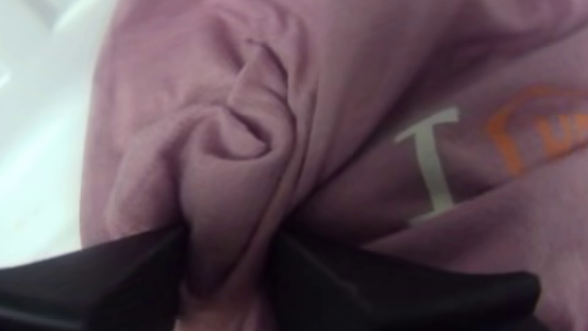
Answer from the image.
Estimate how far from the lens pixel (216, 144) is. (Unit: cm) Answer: 9.6 centimeters.
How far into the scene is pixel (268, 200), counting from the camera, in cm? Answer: 9.7 centimeters.
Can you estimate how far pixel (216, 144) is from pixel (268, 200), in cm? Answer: 2.0 centimeters.
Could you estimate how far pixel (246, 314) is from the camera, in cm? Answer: 10.3 centimeters.
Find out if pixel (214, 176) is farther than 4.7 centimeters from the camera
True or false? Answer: True.
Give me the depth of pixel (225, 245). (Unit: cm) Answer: 9.7 centimeters.
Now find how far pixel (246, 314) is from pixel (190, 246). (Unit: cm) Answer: 2.8 centimeters.
